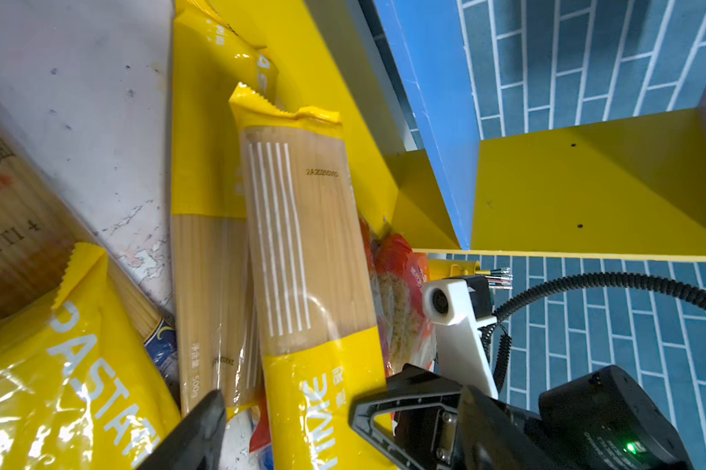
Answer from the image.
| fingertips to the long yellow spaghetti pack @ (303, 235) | 4.0 inches |
